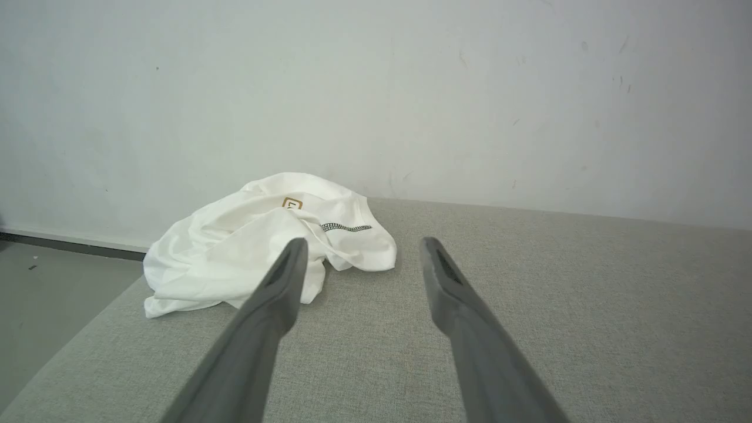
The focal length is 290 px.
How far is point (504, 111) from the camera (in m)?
0.541
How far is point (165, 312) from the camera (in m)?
0.282
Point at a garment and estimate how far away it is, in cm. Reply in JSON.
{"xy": [210, 259], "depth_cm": 28.5}
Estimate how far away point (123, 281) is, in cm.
85.3
